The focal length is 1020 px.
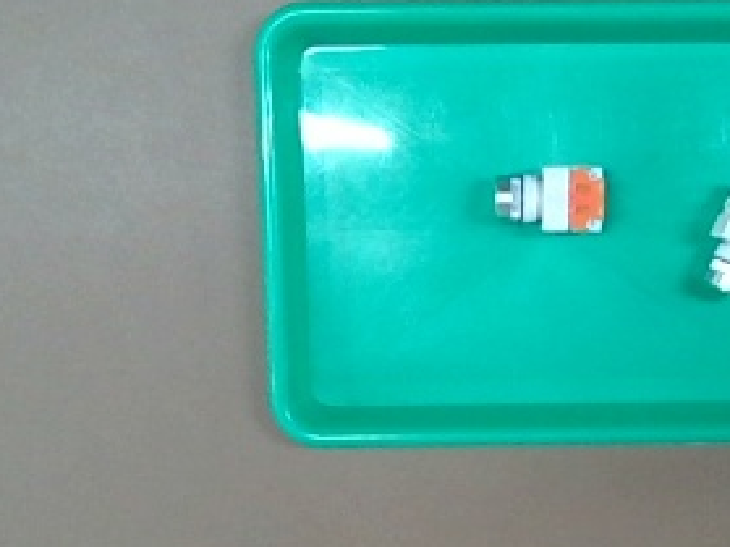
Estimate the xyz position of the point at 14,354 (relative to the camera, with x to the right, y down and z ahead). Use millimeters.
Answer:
(-211, 51, 644)

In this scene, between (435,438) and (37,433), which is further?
(37,433)

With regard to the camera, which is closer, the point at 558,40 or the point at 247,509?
the point at 558,40

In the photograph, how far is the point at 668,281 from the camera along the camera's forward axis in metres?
0.596

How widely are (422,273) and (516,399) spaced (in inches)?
3.76

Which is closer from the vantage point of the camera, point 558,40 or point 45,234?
point 558,40

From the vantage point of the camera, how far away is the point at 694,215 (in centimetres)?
59.1

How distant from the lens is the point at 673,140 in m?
0.590

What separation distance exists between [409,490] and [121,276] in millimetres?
217

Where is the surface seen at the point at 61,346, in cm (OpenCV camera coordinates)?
(-18.2, 4.6, 64.0)

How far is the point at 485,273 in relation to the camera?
1.996ft

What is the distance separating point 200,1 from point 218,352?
203mm

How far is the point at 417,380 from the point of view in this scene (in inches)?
24.34

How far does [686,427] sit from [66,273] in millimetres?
382

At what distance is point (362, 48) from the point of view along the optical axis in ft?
1.990

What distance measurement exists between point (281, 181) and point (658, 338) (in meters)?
0.242

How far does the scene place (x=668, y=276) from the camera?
596mm

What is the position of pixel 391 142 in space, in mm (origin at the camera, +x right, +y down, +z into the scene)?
(17, -75, 609)

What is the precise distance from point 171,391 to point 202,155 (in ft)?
0.469

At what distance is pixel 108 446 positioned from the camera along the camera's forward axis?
0.642 metres

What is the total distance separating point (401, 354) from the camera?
0.618m
